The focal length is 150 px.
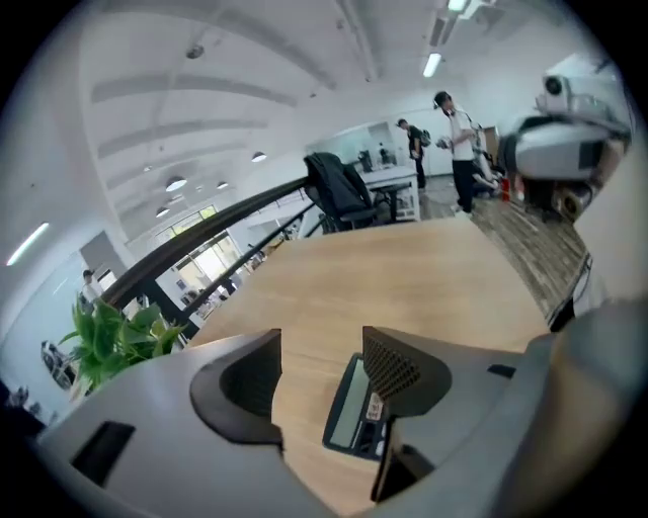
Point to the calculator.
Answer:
[354,409]

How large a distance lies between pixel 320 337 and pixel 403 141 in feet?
22.583

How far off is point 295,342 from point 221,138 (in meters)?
6.883

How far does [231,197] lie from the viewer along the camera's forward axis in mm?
7773

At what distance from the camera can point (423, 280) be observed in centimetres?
29.2

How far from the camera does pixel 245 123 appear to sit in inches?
159.86

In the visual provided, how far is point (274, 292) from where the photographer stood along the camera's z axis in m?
0.428

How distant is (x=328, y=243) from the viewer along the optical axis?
1.948ft

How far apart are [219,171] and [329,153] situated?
804.1 centimetres

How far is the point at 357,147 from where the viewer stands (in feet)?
17.046

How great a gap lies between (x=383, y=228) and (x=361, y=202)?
2.609 ft

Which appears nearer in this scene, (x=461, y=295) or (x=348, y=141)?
(x=461, y=295)

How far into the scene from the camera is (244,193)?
24.805ft

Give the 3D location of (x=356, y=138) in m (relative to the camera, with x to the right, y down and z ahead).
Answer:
(1.309, -4.551, 4.970)

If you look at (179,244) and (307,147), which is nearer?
(179,244)

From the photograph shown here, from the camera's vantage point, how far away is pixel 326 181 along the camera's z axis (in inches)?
44.60

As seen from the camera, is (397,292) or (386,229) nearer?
(397,292)

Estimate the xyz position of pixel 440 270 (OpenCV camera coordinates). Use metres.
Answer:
(0.264, 0.033, 0.293)
